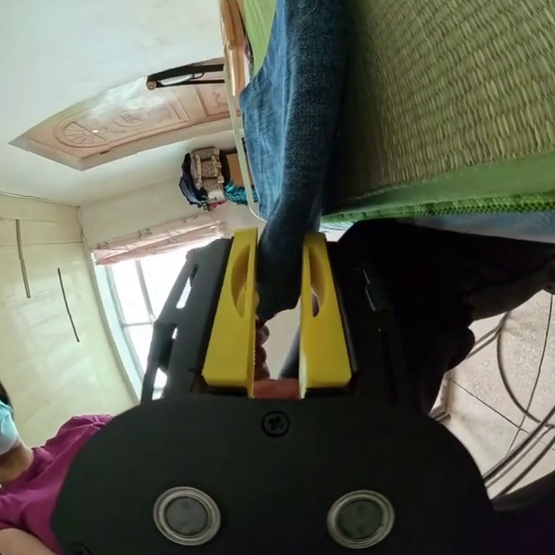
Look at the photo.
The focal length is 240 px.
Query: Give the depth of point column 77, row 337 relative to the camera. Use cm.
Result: 286 cm
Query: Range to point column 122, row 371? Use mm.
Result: 3783 mm
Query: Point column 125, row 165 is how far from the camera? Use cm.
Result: 229 cm
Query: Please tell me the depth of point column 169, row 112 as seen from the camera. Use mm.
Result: 1652 mm
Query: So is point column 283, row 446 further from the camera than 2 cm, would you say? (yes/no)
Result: yes
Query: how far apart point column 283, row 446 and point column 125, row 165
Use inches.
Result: 124 in
